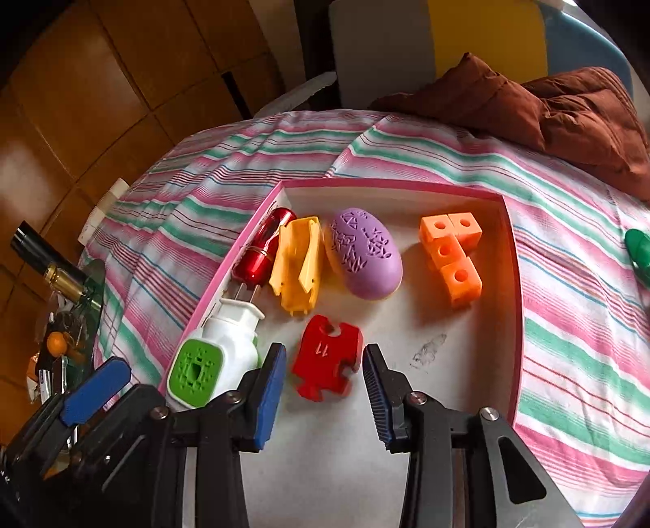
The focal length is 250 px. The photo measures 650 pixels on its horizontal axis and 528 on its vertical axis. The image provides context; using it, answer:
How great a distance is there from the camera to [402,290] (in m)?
0.151

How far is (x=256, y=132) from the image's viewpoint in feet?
1.275

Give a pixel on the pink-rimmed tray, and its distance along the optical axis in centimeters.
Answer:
(510,284), 11.0 centimeters

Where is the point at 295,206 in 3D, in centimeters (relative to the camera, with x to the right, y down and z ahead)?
(-2.5, -6.9, 21.4)

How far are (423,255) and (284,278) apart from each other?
3.69 inches

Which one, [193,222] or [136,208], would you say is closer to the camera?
[193,222]

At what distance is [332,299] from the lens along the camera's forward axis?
0.161m

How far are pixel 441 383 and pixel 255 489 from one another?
0.403ft

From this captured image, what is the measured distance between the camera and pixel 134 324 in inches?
8.27

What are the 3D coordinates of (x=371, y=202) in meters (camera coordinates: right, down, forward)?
(0.037, -0.063, 0.184)

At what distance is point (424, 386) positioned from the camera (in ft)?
0.384

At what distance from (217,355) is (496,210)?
19.6cm

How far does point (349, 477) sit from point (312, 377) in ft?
0.196

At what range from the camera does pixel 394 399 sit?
77 millimetres

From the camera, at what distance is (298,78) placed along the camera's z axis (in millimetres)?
1005

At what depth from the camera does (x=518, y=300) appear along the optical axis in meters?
0.099

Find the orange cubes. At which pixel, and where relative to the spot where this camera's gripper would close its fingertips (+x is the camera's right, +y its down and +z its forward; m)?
(453, 256), offset (0.074, -0.053, 0.001)

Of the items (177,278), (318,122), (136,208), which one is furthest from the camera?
(136,208)

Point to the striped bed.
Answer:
(569, 325)

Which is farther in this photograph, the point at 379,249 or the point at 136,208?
the point at 136,208
